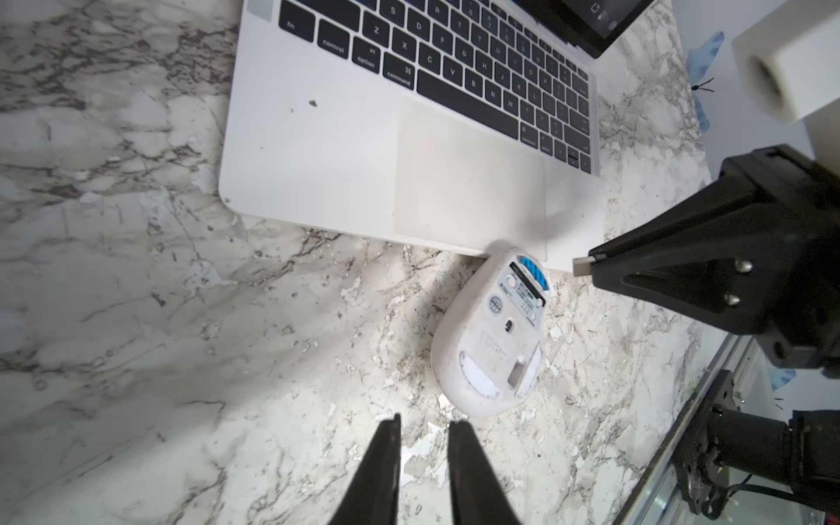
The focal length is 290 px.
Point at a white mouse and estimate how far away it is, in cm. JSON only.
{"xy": [488, 336], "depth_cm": 16.7}
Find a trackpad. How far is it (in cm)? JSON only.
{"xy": [470, 181], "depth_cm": 21.1}
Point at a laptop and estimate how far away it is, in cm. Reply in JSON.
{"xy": [412, 115], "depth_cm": 19.1}
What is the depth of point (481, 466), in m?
0.072
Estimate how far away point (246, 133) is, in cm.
13.9
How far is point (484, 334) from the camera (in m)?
0.166
